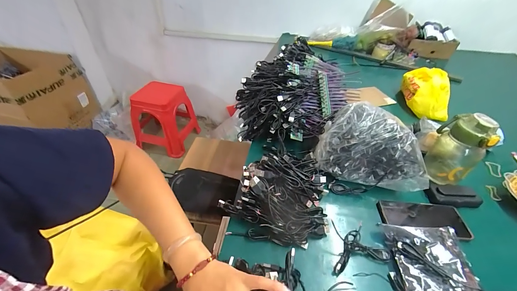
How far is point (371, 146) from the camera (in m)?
0.467
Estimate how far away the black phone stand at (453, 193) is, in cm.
52.4
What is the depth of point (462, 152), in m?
0.490
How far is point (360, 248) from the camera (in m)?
0.428
